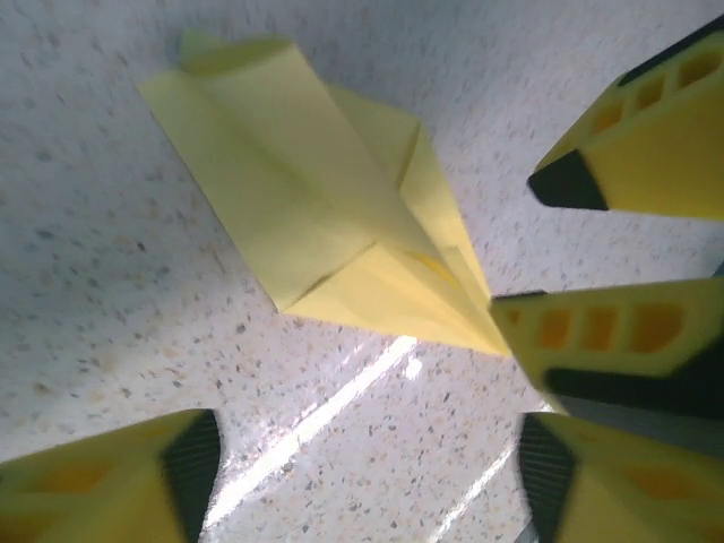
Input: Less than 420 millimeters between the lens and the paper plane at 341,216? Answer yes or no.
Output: yes
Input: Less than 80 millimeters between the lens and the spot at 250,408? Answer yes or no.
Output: no
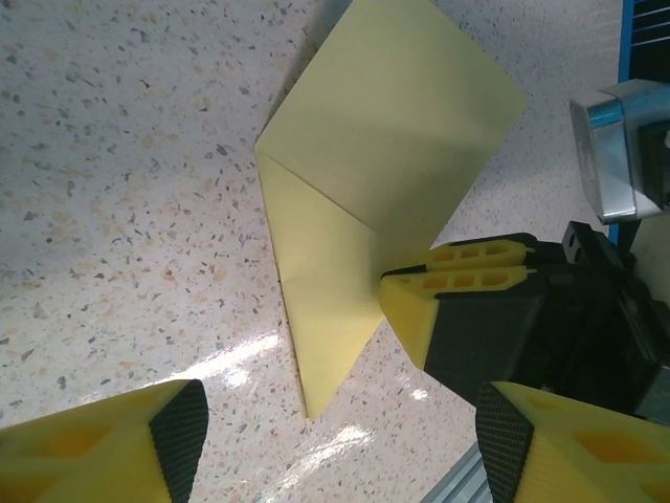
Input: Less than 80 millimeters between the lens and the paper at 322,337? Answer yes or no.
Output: no
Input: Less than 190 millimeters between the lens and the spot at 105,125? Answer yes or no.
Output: yes
